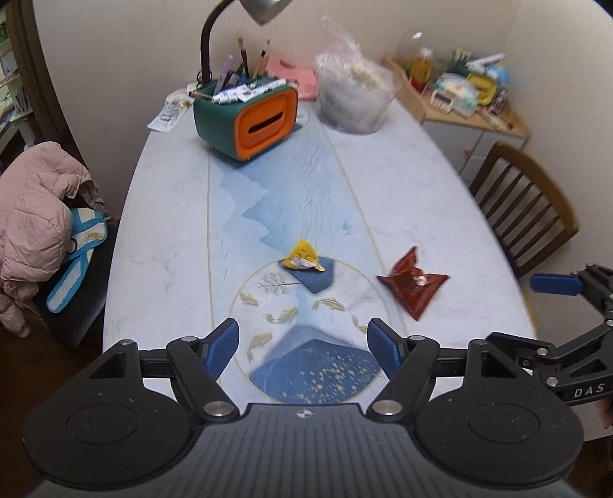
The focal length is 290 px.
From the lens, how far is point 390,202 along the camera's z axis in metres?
0.576

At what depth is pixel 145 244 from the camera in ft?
1.536

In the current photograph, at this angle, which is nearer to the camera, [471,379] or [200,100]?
[471,379]

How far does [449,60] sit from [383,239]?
926 mm

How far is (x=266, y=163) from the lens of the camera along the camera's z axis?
60.5 cm

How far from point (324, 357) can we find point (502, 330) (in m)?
0.348

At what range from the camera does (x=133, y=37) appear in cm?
60.7

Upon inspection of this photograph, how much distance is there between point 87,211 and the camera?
80.4 centimetres

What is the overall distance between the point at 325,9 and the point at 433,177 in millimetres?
676

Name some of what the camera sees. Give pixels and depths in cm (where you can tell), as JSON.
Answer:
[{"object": "table", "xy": [413, 184], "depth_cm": 61.5}, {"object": "dusty pink jacket", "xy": [32, 222]}, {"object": "shiny red snack packet", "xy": [412, 288], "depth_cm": 42.1}, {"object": "yellow snack packet", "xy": [303, 256], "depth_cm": 44.8}]

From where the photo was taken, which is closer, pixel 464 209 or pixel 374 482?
pixel 374 482

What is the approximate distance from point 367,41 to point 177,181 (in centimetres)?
83.0

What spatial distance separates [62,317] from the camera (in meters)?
0.635

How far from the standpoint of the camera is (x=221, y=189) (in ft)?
1.817

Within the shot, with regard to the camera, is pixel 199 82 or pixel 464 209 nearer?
pixel 464 209

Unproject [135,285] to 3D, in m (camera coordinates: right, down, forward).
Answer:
(-0.284, 0.051, 0.424)

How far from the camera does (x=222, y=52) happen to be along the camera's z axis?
76.7cm

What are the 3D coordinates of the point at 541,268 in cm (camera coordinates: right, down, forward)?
(100.9, 5.4, 90.4)
